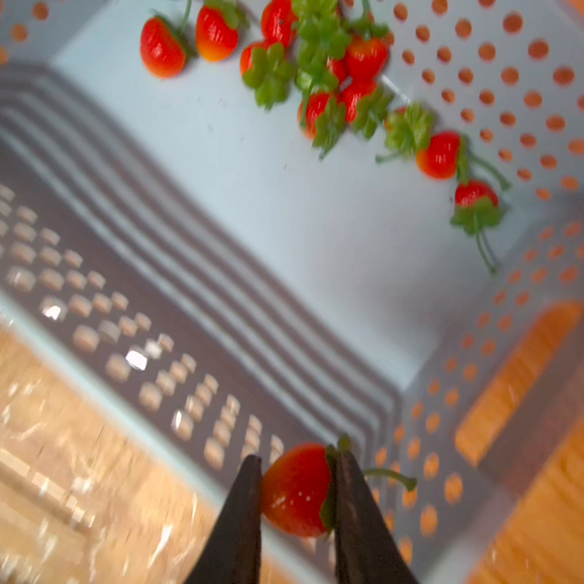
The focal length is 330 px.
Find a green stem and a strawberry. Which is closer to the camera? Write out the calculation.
Green stem: pixel (483, 163), depth ≈ 20.0 cm
Strawberry: pixel (210, 27), depth ≈ 17.5 cm
Comparison: 17.5 < 20.0
Closer: strawberry
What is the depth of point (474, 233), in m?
0.199
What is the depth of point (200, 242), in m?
0.189
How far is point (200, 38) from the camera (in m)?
0.180
